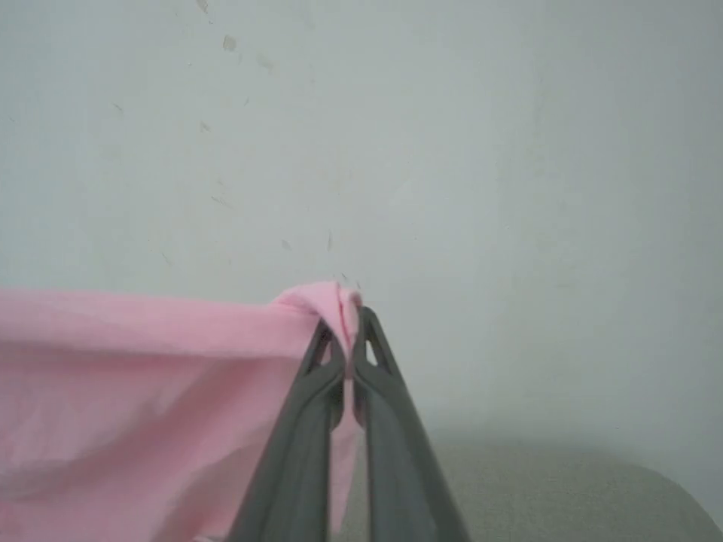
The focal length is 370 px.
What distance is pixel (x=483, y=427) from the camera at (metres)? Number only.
0.568

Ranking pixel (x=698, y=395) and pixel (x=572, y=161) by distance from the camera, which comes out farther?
pixel (x=698, y=395)

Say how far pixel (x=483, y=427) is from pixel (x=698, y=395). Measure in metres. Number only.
0.276

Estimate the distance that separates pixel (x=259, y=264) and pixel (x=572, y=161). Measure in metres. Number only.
0.401

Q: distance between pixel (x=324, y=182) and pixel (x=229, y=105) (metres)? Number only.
0.147

